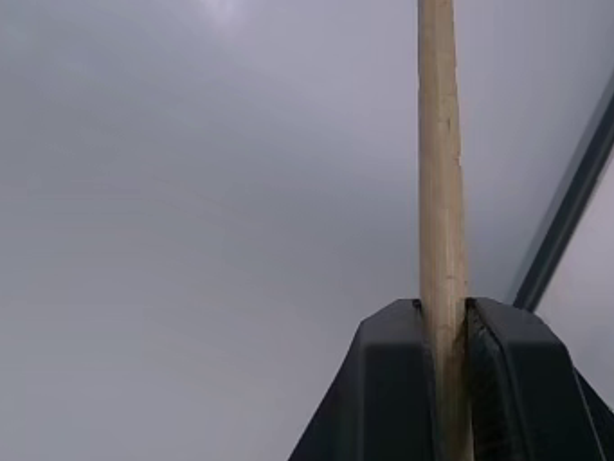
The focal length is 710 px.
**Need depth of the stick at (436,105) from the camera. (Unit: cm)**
10.7

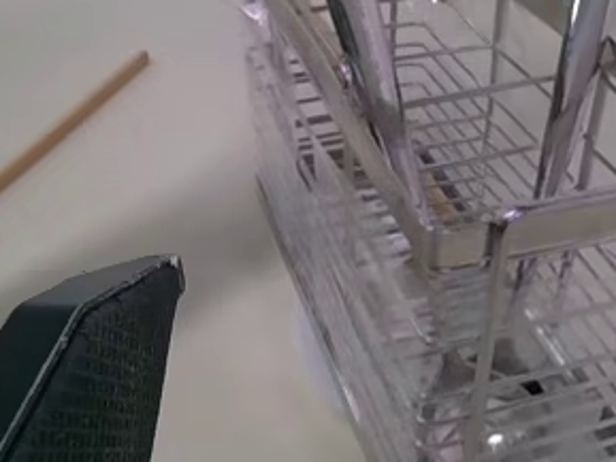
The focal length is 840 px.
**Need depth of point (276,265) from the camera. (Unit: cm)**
38.2

